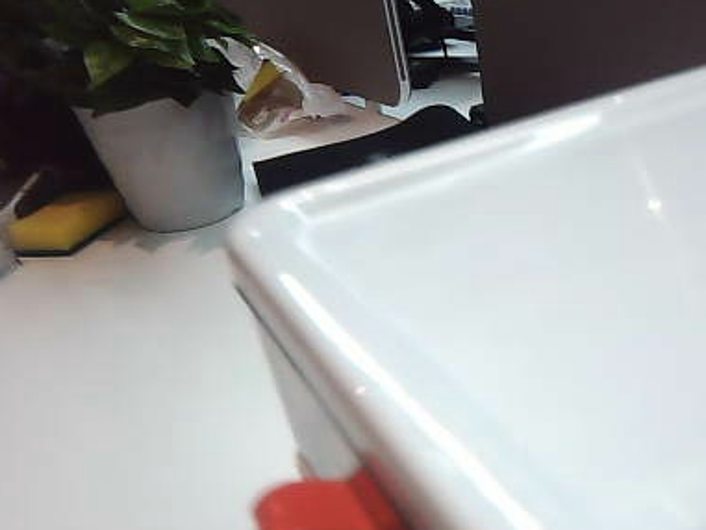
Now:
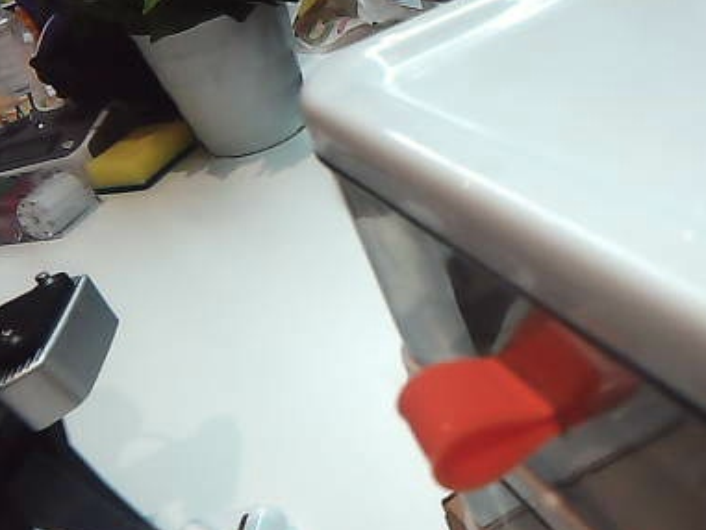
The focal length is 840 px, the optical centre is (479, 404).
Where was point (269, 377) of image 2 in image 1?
[177, 459]
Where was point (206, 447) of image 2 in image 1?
[103, 528]
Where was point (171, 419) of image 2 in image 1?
[69, 496]
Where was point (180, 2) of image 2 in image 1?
[126, 83]
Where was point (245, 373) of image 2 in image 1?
[153, 453]
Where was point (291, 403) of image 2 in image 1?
[198, 488]
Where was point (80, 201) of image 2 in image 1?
out of view
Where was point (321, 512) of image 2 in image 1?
out of view
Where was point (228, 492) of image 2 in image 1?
out of view
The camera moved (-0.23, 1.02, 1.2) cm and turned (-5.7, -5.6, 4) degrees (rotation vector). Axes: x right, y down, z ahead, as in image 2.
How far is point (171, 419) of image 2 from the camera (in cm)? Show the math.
Same point in image 1: (69, 496)
Lens distortion: small
With the camera's turn undone = (69, 496) rotated by (5.7, 5.6, -4) degrees = (173, 434)
Shift in y = 434 - 419 = 15 px
Pixels from centre = 434 - 404 = 30 px
Depth = (focal length · move down - pixels from centre · move ahead) / shift = (840 · 1.02 - 30 · 1.2) / 15 = (856.8 - 36) / 15 = 820.8 / 15 = 54.7 cm
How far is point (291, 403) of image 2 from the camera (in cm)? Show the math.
Same point in image 1: (198, 488)
Lens distortion: small
With the camera's turn undone = (198, 488) rotated by (5.7, 5.6, -4) degrees = (291, 419)
Shift in y = 419 - 403 = 16 px
Pixels from centre = 419 - 404 = 15 px
Depth = (focal length · move down - pixels from centre · move ahead) / shift = (840 · 1.02 - 15 · 1.2) / 16 = (856.8 - 18) / 16 = 838.8 / 16 = 52.4 cm
